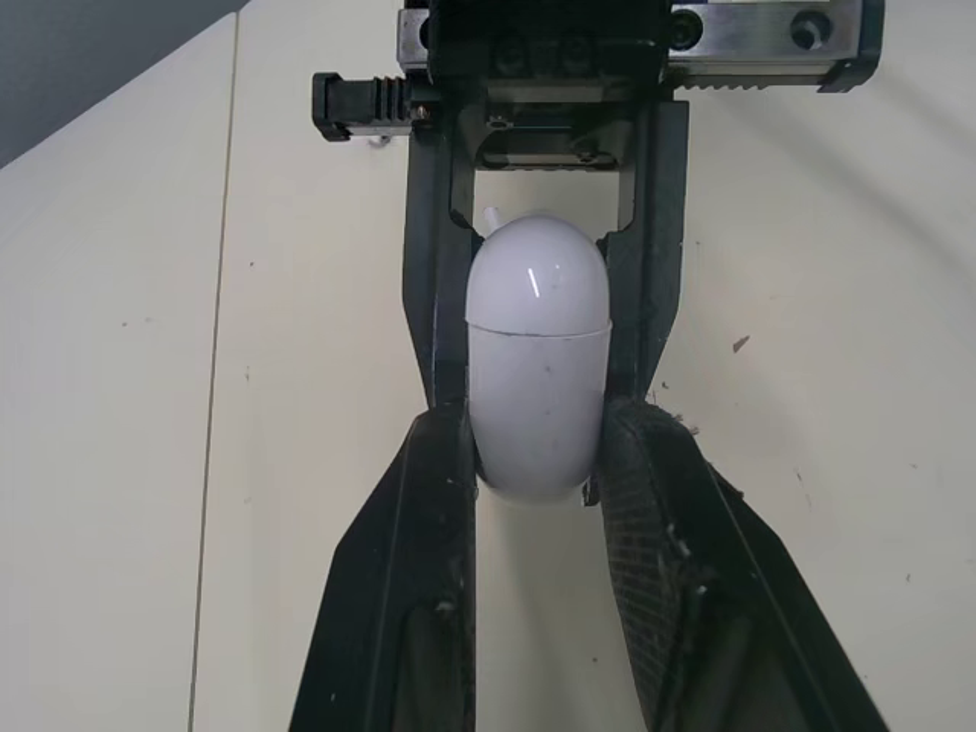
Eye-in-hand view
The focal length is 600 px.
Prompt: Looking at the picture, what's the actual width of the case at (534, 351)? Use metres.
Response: About 0.019 m.

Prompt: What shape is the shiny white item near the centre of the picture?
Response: capsule-like, with rounded ends

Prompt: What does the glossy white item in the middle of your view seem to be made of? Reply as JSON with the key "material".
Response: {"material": "plastic"}

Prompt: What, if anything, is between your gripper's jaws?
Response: a smooth white object with a seam

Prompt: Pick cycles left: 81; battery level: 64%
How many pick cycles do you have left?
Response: 81 pick cycles

